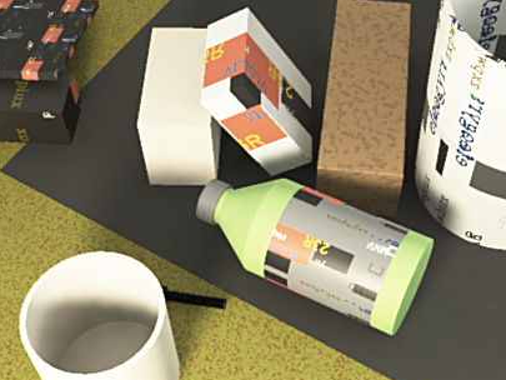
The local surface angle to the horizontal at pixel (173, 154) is 90°.
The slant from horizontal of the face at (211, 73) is 31°.
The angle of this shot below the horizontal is 53°.
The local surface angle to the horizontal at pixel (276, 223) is 25°.
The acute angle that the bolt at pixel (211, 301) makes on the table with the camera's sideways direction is 11°.
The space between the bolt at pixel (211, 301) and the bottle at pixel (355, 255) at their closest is 24 millimetres.
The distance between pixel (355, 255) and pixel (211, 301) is 109 millimetres.
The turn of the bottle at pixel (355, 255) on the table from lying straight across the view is 29°.
